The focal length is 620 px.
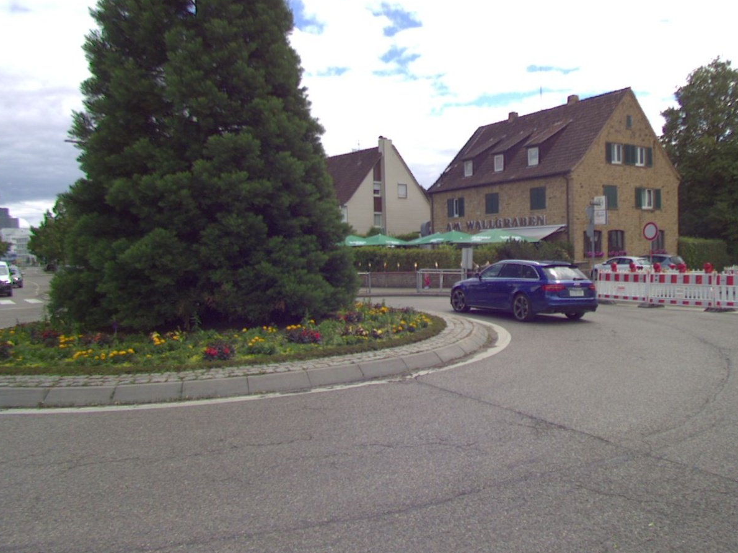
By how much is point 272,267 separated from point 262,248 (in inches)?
15.2

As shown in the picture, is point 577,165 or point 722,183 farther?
point 722,183

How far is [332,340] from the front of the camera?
9872 millimetres

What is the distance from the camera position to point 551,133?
40.7 m

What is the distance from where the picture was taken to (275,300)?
11.1 metres

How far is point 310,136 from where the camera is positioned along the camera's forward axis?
12.9 meters

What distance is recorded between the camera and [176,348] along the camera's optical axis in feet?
31.5

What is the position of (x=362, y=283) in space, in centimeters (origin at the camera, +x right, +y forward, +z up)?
(-13, 1306, -14)

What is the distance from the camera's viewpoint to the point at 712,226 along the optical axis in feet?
151

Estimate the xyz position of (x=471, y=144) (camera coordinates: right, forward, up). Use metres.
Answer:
(8.54, 50.60, 10.69)

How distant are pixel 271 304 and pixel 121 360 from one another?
111 inches

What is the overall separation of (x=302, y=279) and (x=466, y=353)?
10.7 feet

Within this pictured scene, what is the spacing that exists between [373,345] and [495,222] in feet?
113

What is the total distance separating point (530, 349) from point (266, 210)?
5314mm

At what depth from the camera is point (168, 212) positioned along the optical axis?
10696 mm

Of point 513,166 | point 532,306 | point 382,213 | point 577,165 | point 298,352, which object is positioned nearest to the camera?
point 298,352

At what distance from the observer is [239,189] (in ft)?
34.6

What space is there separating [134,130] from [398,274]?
16.4 meters

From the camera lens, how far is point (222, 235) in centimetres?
1074

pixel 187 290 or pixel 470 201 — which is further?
pixel 470 201

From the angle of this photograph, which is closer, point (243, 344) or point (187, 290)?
point (243, 344)

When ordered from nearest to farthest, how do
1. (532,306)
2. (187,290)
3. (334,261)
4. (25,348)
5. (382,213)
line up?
(25,348), (187,290), (334,261), (532,306), (382,213)

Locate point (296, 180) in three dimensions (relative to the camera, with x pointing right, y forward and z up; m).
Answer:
(-1.31, 11.56, 1.73)
